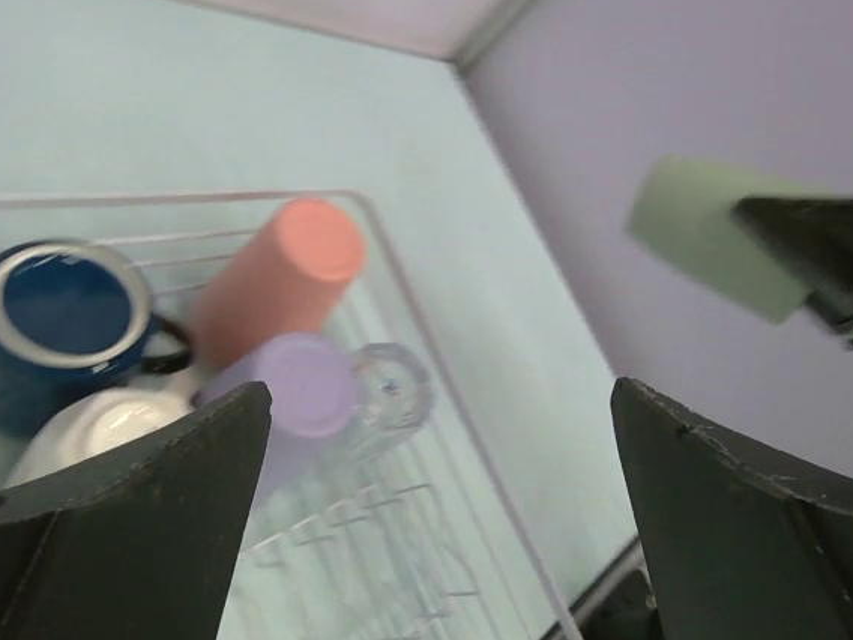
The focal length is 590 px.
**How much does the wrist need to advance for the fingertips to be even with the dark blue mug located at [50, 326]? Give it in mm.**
101 millimeters.

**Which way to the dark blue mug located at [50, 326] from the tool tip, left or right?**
Left.

